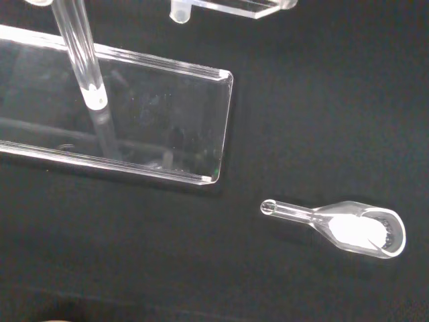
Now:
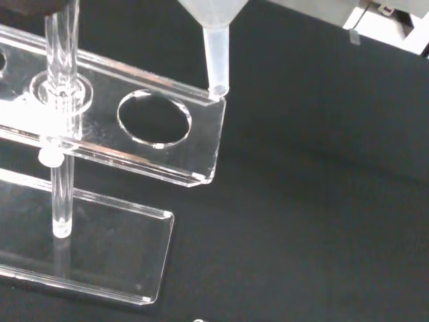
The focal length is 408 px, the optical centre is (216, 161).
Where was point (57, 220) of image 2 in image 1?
[87, 88]
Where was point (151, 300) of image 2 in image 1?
[213, 180]
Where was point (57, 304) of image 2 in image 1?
[103, 187]
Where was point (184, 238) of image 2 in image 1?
[247, 103]
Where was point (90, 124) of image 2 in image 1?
out of view
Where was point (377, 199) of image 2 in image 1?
out of view
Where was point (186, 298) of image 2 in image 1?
[254, 175]
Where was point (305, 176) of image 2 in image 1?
[407, 10]
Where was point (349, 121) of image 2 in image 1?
out of view
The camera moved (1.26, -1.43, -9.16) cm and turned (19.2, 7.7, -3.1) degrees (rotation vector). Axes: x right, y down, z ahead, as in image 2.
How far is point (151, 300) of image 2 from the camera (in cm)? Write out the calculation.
In image 1: (213, 180)
Lens distortion: small
Corrected for the turn = (213, 180) rotated by (-19.2, -7.7, 3.1) degrees = (150, 324)
Disparity in y = 324 − 300 = 24 px
Pixels from centre = 324 − 161 = 163 px
Depth = (focal length × move down − pixels from centre × move ahead) ÷ disparity = (408 × (-1.43) − 163 × (-9.16)) ÷ 24 = (-583.44 − (-1493.08)) ÷ 24 = 909.64 ÷ 24 = 37.9 cm
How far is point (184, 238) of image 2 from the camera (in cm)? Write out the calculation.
In image 1: (247, 103)
Lens distortion: small
Corrected for the turn = (247, 103) rotated by (-19.2, -7.7, 3.1) degrees = (191, 242)
Disparity in x = 191 − 184 = 7 px, too small to triangulate
Depth ≈ 42.1 cm
